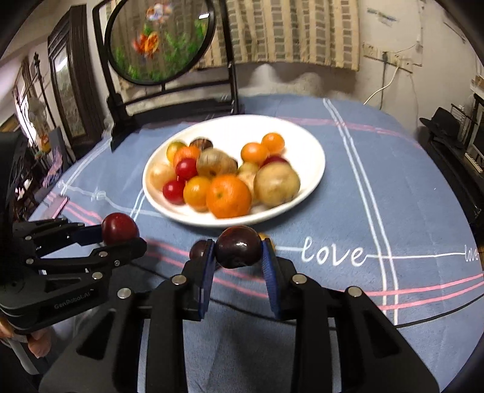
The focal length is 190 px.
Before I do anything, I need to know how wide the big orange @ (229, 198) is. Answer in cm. Approx. 4.2 cm.
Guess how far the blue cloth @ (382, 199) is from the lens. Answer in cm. Approx. 18.4 cm.
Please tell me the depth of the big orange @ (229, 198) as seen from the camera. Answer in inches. Approx. 6.4 in.
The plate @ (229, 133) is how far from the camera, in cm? Approx. 33.0 cm.
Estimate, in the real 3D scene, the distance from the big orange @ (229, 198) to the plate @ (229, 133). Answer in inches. Approx. 8.1 in.
